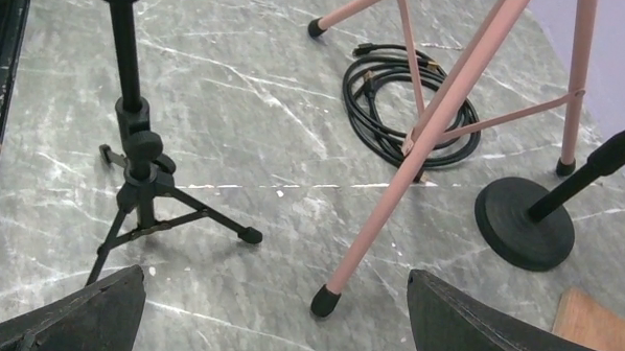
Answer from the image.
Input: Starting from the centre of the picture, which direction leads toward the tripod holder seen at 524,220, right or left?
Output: right
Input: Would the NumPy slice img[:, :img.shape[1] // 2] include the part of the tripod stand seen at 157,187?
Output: yes
